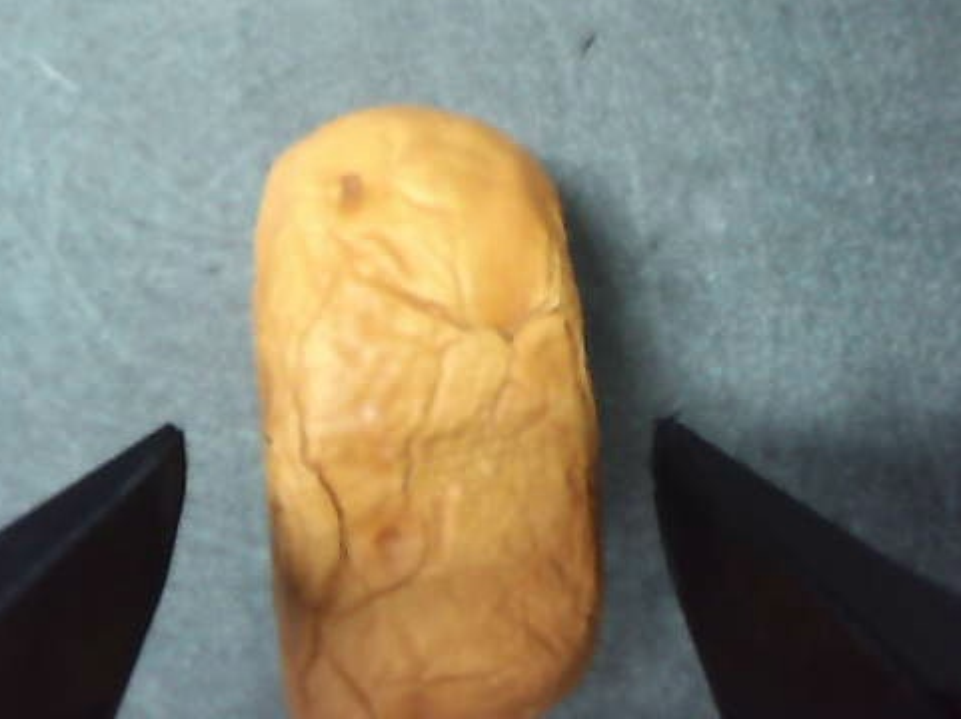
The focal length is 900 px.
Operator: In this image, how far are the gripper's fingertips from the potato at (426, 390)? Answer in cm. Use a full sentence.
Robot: From the end effector fingertips to the potato at (426, 390) it is 1.2 centimeters.
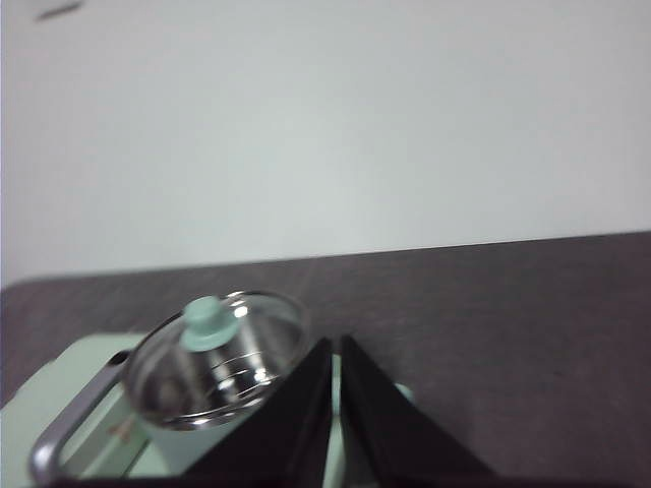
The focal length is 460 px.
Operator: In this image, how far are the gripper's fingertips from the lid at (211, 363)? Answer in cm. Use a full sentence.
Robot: From the end effector fingertips to the lid at (211, 363) it is 28.4 centimeters.
